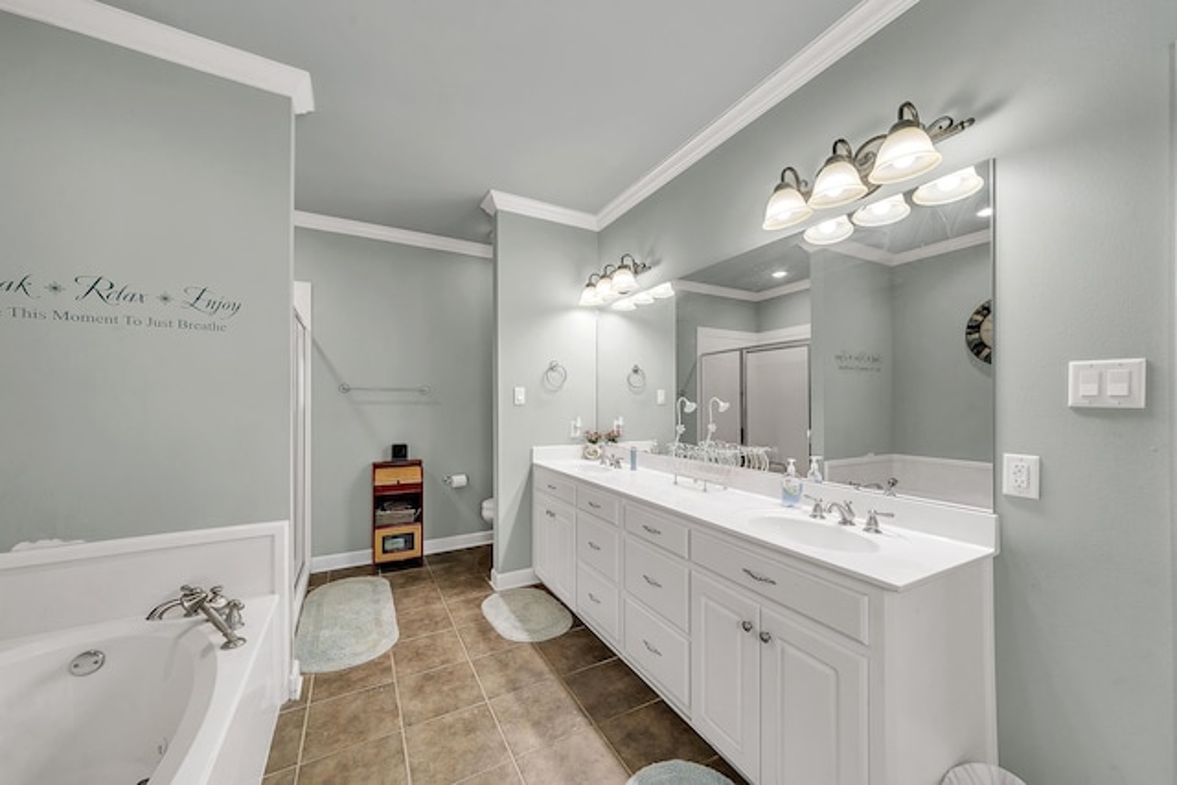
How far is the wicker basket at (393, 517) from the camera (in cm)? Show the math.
Endpoints: (375, 518), (417, 516)
True size ~ 32.7 cm
Apparent size = sqrt((417 - 375)**2 + (518 - 516)**2) = 42 px
Focal length ~ 430 px
Distance = focal length * true size / apparent size = 430 * 32.7 / 42 = 334.8 cm
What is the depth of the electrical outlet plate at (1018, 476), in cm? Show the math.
Endpoints: (1021, 454), (1021, 498)
True size ~ 12.6 cm
Apparent size = 498 - 454 = 44 px
Distance = focal length * true size / apparent size = 430 * 12.6 / 44 = 123.1 cm
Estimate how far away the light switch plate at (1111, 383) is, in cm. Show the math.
Endpoints: (1067, 383), (1146, 383)
True size ~ 19.9 cm
Apparent size = 1146 - 1067 = 79 px
Distance = focal length * true size / apparent size = 430 * 19.9 / 79 = 108.3 cm
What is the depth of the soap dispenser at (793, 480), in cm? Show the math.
Endpoints: (791, 458), (791, 507)
True size ~ 20.2 cm
Apparent size = 507 - 458 = 49 px
Distance = focal length * true size / apparent size = 430 * 20.2 / 49 = 177.3 cm
